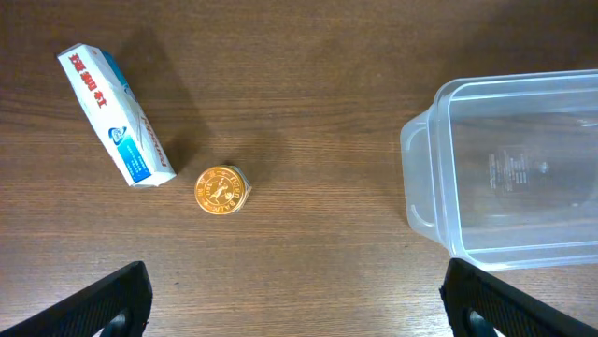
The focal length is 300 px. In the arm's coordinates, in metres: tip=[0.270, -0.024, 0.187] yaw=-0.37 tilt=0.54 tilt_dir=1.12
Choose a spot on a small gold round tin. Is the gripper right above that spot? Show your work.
Small gold round tin: pixel (222, 187)
Where the gripper would land: (288, 220)
Offset right in the picture ~ -0.052 m
Offset up in the picture ~ 0.030 m
Picture right, in the arm's axes = (cos(yaw), sin(yaw)) = (cos(-0.37), sin(-0.37)) = (0.932, -0.362)
Picture up, in the arm's axes = (-sin(yaw), cos(yaw)) = (0.362, 0.932)
Move = offset right * picture right + offset up * picture up = -0.052 * (0.932, -0.362) + 0.030 * (0.362, 0.932) = (-0.038, 0.047) m
New position = tip + move = (0.270, -0.024) + (-0.038, 0.047) = (0.232, 0.023) m
Length of the move = sqrt((-0.038)**2 + 0.047**2) = 0.060 m
Lined up (within 0.02 m)? 0.060 >= 0.02, so no
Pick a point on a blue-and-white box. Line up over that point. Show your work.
Blue-and-white box: pixel (110, 107)
Where the gripper would land: (288, 220)
Offset right in the picture ~ -0.145 m
Offset up in the picture ~ 0.093 m
Picture right, in the arm's axes = (cos(yaw), sin(yaw)) = (cos(-0.37), sin(-0.37)) = (0.932, -0.362)
Picture up, in the arm's axes = (-sin(yaw), cos(yaw)) = (0.362, 0.932)
Move = offset right * picture right + offset up * picture up = -0.145 * (0.932, -0.362) + 0.093 * (0.362, 0.932) = (-0.101, 0.139) m
New position = tip + move = (0.270, -0.024) + (-0.101, 0.139) = (0.169, 0.115) m
Length of the move = sqrt((-0.101)**2 + 0.139**2) = 0.172 m
Lined up to begin with (within 0.02 m)? 0.172 >= 0.02, so no
